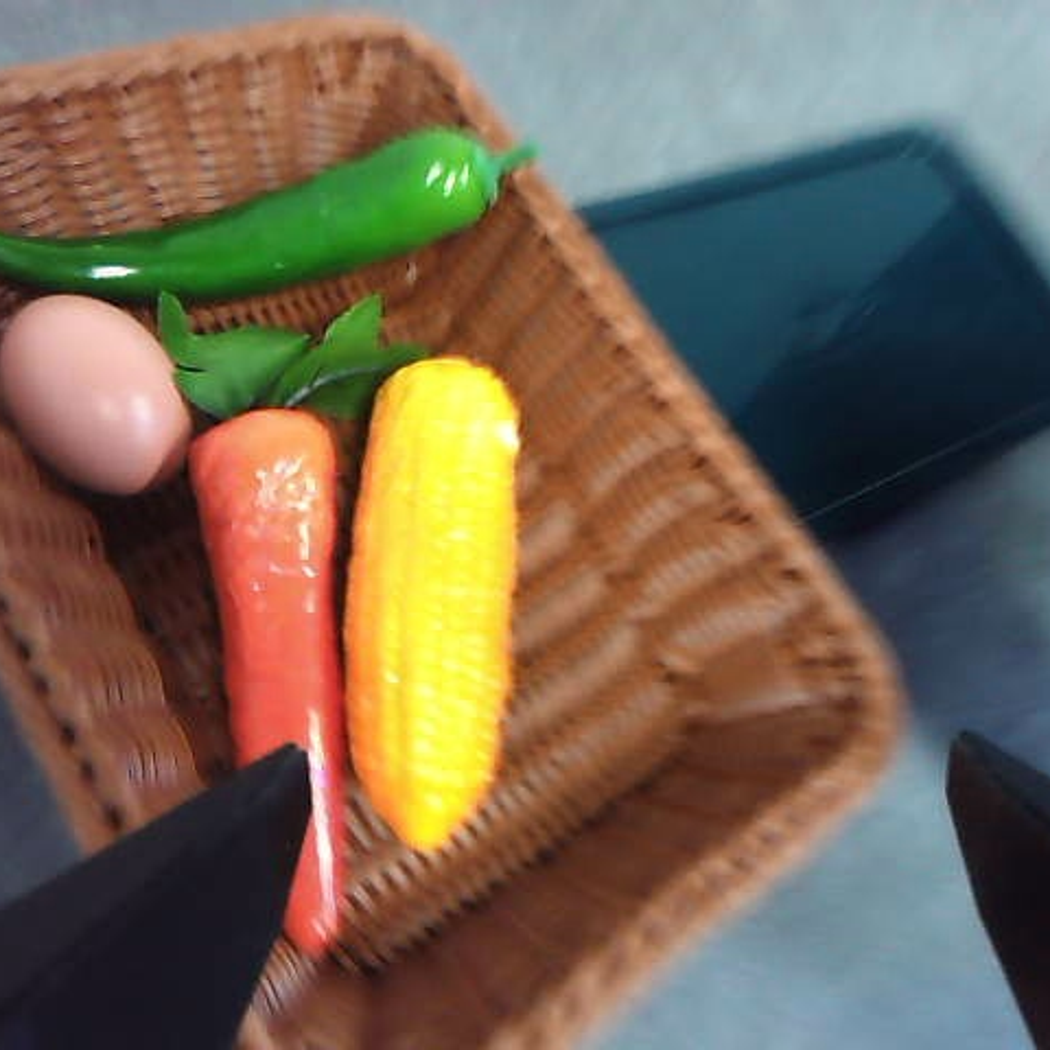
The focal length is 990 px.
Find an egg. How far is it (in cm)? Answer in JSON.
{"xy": [90, 390], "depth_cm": 26.4}
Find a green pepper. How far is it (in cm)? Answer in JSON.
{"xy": [276, 226], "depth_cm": 30.9}
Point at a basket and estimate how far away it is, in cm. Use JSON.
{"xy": [642, 589], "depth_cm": 32.5}
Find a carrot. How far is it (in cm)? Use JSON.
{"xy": [272, 622], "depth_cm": 26.1}
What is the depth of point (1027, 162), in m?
0.510
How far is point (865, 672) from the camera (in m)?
0.286
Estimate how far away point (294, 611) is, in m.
0.264
